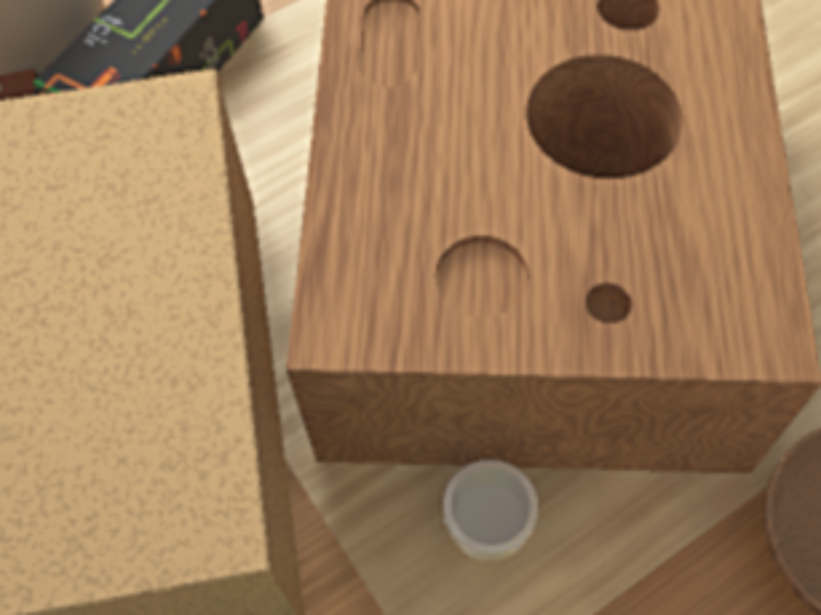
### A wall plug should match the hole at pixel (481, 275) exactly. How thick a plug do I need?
2.8 centimeters

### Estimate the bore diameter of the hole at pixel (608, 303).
1.4 centimeters

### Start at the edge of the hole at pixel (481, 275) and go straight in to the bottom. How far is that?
0.4 centimeters

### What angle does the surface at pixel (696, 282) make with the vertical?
90 degrees

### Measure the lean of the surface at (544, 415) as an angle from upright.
0 degrees

